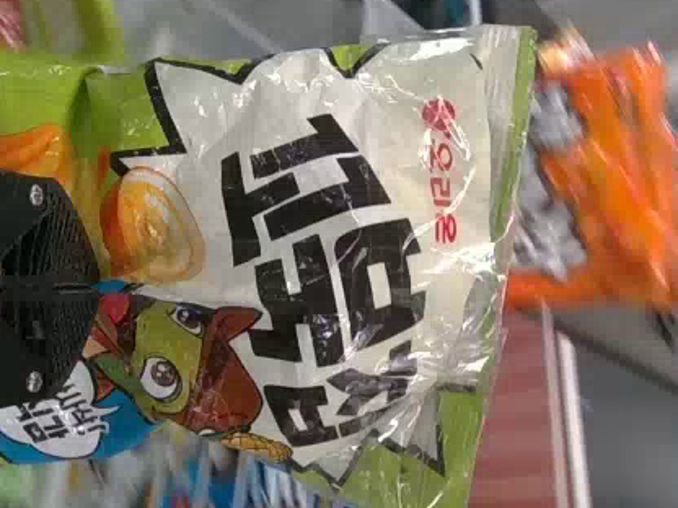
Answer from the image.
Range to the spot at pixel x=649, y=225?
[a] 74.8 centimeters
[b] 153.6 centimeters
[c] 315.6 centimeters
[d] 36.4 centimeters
d
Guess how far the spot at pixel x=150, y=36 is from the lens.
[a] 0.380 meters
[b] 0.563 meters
a
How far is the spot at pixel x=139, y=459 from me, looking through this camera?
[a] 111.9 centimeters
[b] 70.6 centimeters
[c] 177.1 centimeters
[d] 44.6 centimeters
d
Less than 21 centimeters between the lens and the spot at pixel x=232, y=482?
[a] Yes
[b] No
b
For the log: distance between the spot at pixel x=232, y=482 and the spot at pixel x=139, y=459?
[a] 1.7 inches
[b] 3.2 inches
b
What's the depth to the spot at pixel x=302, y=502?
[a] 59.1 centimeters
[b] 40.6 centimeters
b
